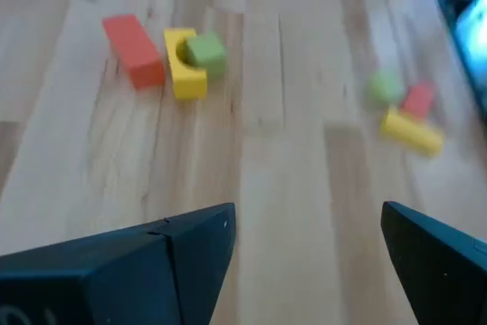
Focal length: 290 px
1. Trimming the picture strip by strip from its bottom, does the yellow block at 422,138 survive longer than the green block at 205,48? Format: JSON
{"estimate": "no"}
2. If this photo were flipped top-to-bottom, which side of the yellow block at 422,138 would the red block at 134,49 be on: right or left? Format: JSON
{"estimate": "left"}
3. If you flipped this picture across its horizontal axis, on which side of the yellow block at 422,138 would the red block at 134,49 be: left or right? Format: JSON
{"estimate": "left"}
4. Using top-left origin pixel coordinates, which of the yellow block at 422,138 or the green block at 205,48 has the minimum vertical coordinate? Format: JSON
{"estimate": "the green block"}
